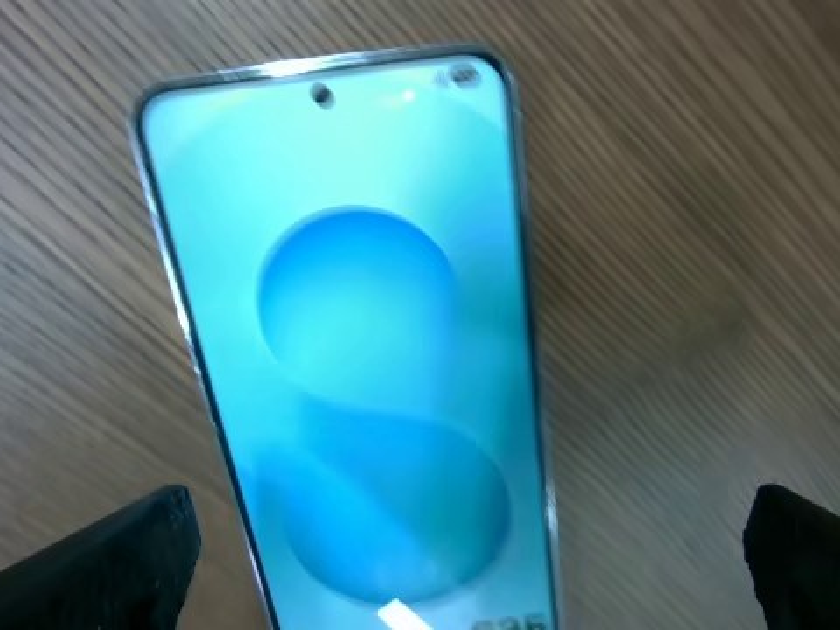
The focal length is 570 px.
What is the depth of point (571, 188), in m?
0.121
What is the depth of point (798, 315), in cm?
13.4
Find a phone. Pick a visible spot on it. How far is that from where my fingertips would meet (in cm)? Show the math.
Where the fingertips would meet: pixel (472, 517), depth ≈ 9.5 cm
Phone: pixel (329, 165), depth ≈ 10.9 cm
Ahead = object depth − fingertip depth = 10.9 − 9.5 = 1.4 cm
Right of the fingertips ≈ -2.8 cm
Down from the fingertips ≈ -6.3 cm
Straight-line distance = √(ahead² + right² + down²) = √(1.4² + (-2.8)² + (-6.3)²) = 7.0 cm
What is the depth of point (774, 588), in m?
0.088
